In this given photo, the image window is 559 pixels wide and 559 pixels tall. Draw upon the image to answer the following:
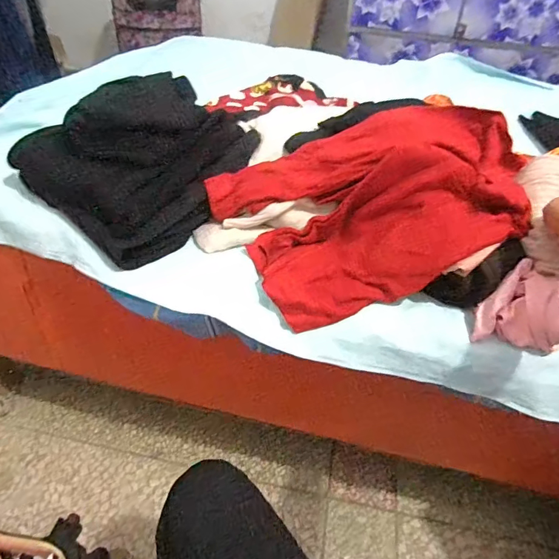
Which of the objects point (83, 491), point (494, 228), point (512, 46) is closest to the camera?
point (494, 228)

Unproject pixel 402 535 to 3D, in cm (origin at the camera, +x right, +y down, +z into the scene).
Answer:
(23.6, 48.8, 85.4)

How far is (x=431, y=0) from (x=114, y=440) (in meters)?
1.836

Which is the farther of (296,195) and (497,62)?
(497,62)

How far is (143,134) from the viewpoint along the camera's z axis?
0.694 meters

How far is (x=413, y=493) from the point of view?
3.030 feet

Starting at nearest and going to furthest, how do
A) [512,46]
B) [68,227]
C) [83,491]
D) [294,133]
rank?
[68,227] → [294,133] → [83,491] → [512,46]

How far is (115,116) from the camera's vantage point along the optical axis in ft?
2.257

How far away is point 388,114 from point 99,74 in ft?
3.428

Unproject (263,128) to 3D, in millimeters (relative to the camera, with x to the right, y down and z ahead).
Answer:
(-28, -266, 789)

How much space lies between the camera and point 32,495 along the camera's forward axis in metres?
0.906

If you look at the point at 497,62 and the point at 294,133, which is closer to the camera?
the point at 294,133

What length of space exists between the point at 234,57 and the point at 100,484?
130.0 centimetres

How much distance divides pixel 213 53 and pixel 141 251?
1.091m

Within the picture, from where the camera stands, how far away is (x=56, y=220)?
2.105 ft

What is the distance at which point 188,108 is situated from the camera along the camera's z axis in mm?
746

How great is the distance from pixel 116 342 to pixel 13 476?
33.6cm

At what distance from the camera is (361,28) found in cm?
181.7

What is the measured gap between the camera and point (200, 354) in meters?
1.080

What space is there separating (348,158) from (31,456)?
36.21 inches

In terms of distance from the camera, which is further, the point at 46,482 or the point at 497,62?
the point at 497,62

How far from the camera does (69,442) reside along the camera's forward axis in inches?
40.02

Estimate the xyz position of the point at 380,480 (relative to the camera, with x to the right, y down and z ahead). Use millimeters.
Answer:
(214, 426, 949)
